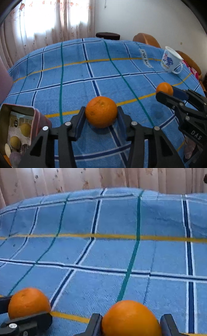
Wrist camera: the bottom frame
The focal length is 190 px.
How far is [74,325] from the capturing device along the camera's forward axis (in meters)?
0.174

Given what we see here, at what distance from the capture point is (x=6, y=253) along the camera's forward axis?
0.347 m

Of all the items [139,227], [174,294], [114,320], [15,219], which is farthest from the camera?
[15,219]

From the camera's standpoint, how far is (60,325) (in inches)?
6.94

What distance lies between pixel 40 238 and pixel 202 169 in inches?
88.68

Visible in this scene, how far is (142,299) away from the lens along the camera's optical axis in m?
0.185

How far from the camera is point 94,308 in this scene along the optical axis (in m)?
0.189

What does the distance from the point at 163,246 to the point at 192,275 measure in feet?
0.223

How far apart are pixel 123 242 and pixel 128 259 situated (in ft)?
0.150

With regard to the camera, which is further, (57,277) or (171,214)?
(171,214)

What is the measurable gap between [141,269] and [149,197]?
13.8 cm

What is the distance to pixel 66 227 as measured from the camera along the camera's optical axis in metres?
0.347

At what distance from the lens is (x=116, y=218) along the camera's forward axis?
308 mm

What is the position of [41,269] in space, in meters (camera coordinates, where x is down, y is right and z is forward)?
(0.025, -0.094, 0.268)

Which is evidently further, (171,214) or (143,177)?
(143,177)

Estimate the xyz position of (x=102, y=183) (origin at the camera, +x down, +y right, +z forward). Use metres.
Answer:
(-0.517, -0.022, 1.333)

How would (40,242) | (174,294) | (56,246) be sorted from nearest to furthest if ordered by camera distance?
(174,294), (56,246), (40,242)

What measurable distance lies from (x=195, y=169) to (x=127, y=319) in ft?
7.571

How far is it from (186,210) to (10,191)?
1017mm

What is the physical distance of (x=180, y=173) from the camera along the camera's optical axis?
174.7 cm

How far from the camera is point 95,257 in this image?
0.268m

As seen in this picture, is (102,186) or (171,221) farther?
(102,186)

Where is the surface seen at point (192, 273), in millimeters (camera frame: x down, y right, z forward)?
(24, 107, 203)
